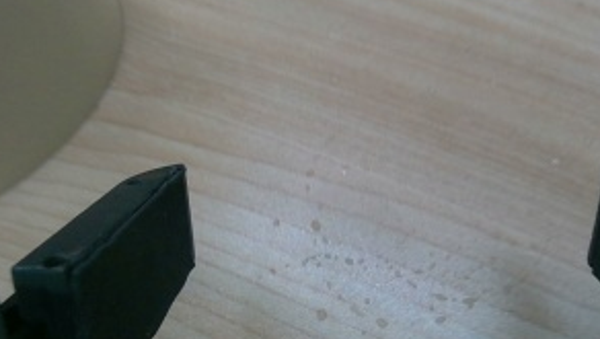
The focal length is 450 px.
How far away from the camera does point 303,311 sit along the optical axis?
0.406 feet

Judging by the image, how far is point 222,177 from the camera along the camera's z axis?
0.477ft

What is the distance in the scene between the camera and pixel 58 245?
0.066 meters

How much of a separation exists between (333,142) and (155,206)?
0.075 metres

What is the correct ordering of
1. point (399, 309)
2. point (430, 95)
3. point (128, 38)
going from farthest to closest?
point (128, 38), point (430, 95), point (399, 309)

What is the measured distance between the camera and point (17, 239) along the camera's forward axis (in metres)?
0.147

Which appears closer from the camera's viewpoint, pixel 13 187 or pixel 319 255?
pixel 319 255

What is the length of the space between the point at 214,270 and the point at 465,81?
10.1 centimetres

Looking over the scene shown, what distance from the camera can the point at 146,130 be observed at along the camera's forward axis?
158mm

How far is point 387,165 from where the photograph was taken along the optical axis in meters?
0.138

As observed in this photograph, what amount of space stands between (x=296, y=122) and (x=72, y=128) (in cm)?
7.6

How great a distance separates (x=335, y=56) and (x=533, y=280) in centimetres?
9.7

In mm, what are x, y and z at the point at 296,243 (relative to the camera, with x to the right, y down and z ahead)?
(0, 21, 132)

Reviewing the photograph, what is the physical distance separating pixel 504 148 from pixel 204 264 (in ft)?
0.320

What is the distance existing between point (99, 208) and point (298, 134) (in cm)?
8.0

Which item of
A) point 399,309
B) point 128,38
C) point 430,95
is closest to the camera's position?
point 399,309

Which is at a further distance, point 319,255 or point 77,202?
point 77,202

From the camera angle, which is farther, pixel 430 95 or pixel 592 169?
pixel 430 95

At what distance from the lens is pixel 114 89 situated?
16.8 centimetres

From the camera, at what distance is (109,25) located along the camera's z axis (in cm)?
17.2

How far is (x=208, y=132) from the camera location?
6.05 inches

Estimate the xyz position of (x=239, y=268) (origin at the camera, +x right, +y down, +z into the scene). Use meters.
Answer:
(-0.017, 0.028, 0.132)

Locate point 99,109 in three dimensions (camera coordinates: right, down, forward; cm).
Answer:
(-7.0, -2.1, 16.5)
